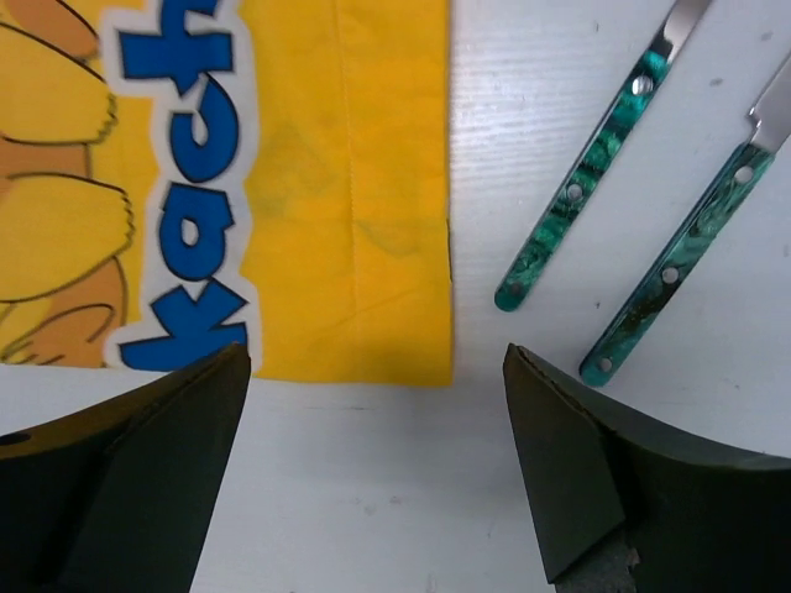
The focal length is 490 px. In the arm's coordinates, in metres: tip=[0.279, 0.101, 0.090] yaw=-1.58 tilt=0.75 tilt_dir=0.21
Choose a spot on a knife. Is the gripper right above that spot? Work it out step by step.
Knife: pixel (649, 73)
Going straight down, the gripper lands at: (415, 314)
Gap right in the image ≈ 0.091 m
Gap up in the image ≈ 0.099 m
Image right, in the arm's axes = (cos(yaw), sin(yaw)) = (cos(-1.58), sin(-1.58)) = (-0.009, -1.000)
Image up, in the arm's axes = (-sin(yaw), cos(yaw)) = (1.000, -0.009)
Move = gap right · image right + gap up · image up = 0.091 · (-0.009, -1.000) + 0.099 · (1.000, -0.009) = (0.098, -0.092) m
Target = tip + move = (0.279, 0.101) + (0.098, -0.092) = (0.377, 0.009) m
Length of the move = √(0.098² + (-0.092)²) = 0.134 m
Lined up (within 0.02 m)? 0.134 ≥ 0.02, so no
